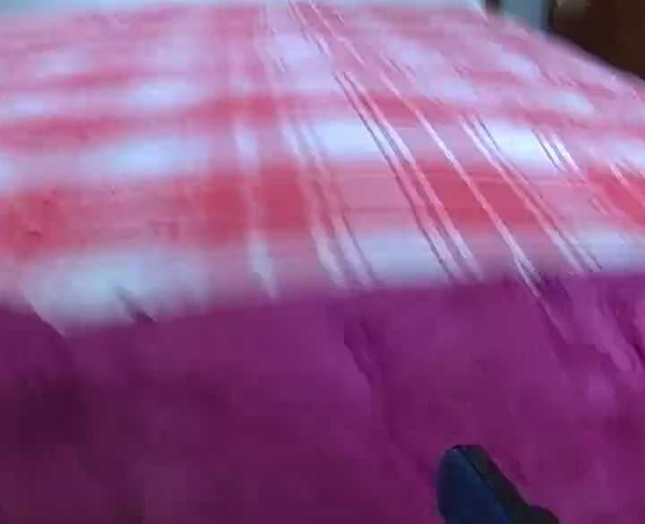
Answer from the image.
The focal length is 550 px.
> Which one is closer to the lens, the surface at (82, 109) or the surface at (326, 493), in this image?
Should be the surface at (326, 493).
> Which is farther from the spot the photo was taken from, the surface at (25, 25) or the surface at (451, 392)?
Looks like the surface at (25, 25).
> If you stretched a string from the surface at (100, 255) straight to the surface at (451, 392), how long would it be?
Close to 6.4 inches.
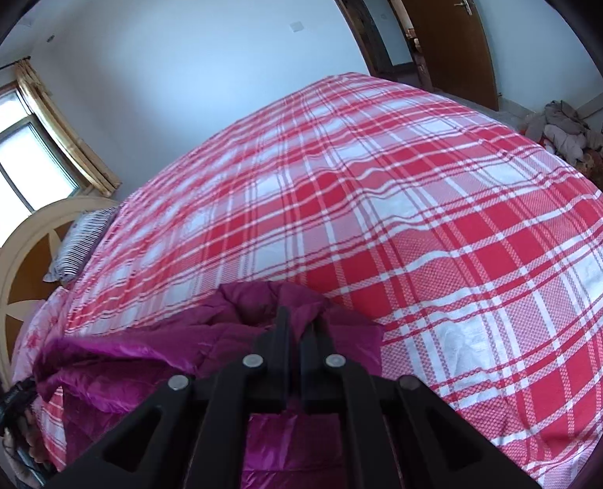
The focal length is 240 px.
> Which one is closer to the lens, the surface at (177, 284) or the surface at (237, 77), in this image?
Should be the surface at (177, 284).
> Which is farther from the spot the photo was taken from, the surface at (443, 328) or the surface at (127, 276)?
Looks like the surface at (127, 276).
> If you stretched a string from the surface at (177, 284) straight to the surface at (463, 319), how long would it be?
Close to 14.8 inches.
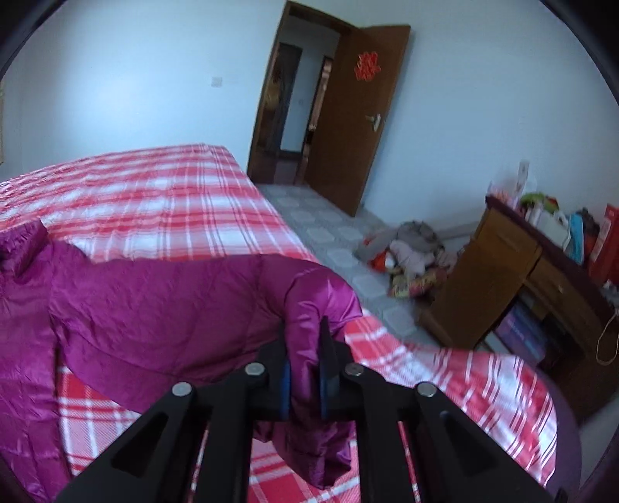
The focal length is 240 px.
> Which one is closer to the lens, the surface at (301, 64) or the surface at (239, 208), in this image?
Should be the surface at (239, 208).
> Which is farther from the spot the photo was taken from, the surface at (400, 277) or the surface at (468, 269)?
Looks like the surface at (400, 277).
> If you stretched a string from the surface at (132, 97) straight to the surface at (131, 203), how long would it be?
Close to 64.7 inches.
